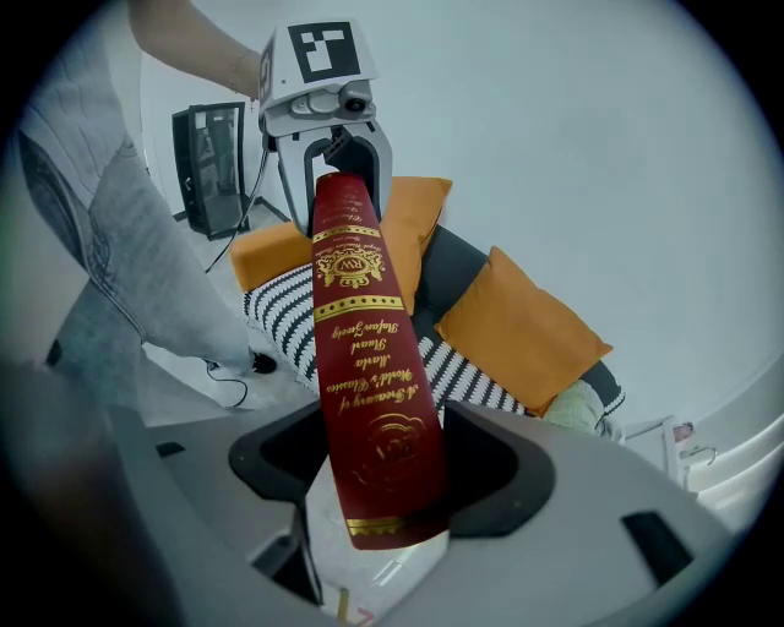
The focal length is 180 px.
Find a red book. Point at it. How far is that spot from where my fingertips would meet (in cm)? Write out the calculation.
Where the fingertips would meet: pixel (380, 398), depth ~ 10.7 cm
Red book: pixel (385, 439), depth ~ 7.7 cm
Ahead = object depth - fingertip depth = 7.7 - 10.7 = -3.0 cm
Right of the fingertips ~ 0.4 cm
Down from the fingertips ~ 0.7 cm
Distance = sqrt(ahead**2 + right**2 + down**2) = sqrt((-3.0)**2 + 0.4**2 + 0.7**2) = 3.1 cm
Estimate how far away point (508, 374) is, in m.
0.58
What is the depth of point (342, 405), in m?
0.08
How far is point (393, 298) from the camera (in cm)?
11.3
